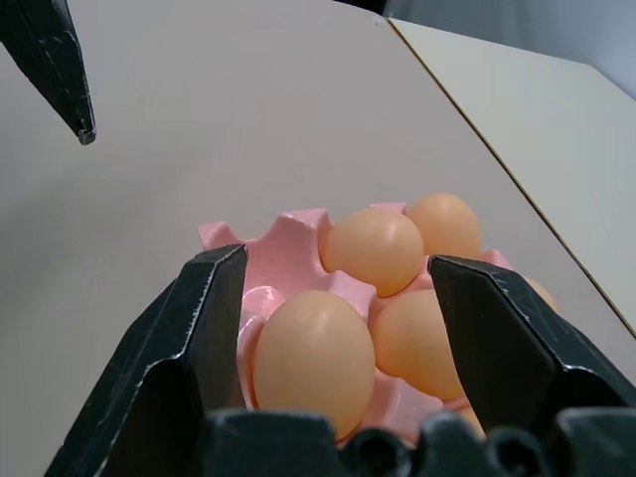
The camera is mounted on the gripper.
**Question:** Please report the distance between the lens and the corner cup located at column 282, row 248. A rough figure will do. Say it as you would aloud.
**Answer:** Sixteen centimetres.

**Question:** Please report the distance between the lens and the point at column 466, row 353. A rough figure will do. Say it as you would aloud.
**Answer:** Eight centimetres.

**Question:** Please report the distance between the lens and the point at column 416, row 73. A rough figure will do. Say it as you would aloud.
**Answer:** Forty centimetres.

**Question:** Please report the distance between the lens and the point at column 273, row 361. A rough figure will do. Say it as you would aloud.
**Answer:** Twelve centimetres.

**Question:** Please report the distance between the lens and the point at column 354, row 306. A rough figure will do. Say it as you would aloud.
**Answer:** Fourteen centimetres.

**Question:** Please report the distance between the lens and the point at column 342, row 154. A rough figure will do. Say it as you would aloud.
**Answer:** Twenty-six centimetres.

